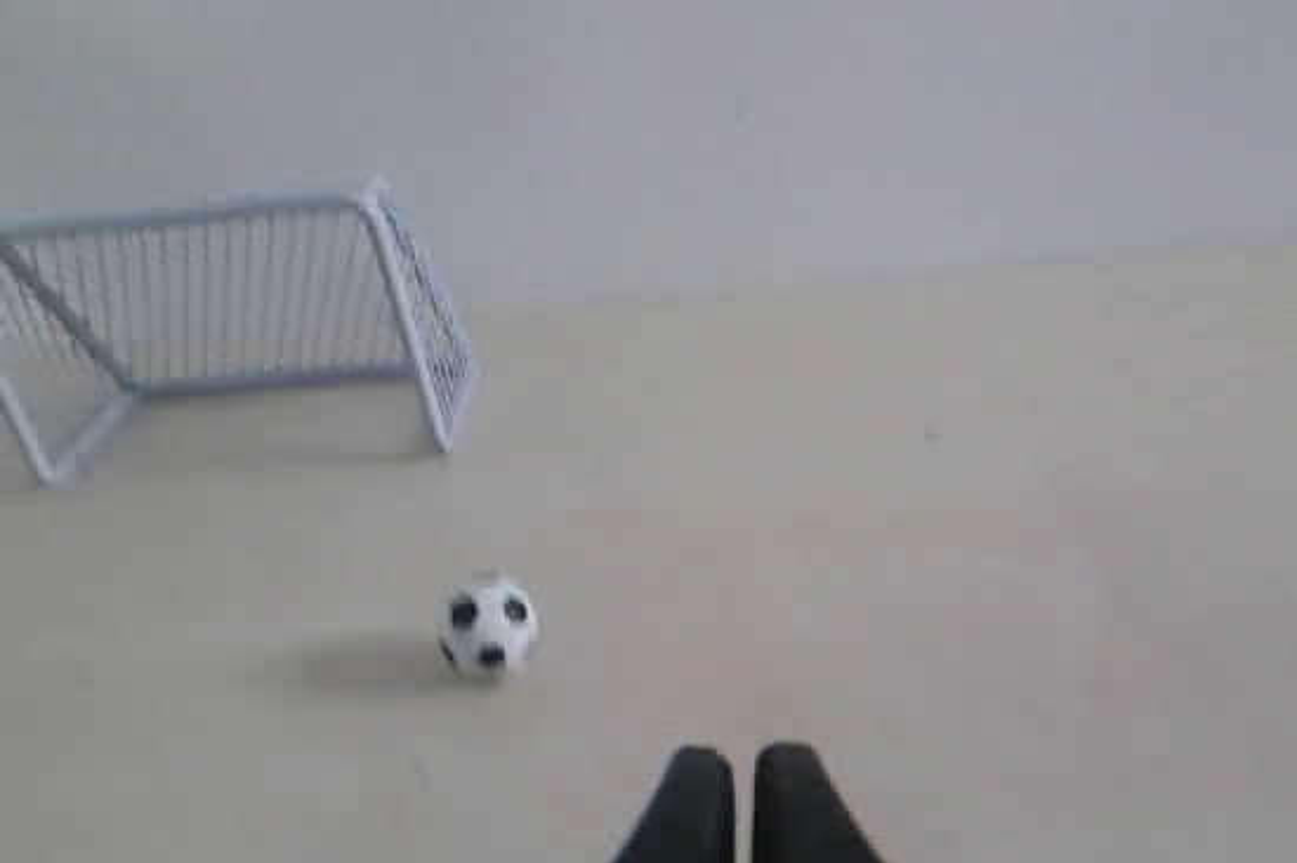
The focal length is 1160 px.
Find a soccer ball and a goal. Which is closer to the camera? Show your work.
Soccer ball: pixel (489, 623), depth ≈ 41.5 cm
Goal: pixel (227, 319), depth ≈ 65.1 cm
Depths: 41.5 < 65.1
Closer to the camera: soccer ball
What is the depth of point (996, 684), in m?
0.41
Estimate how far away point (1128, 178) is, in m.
0.65
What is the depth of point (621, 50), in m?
0.61
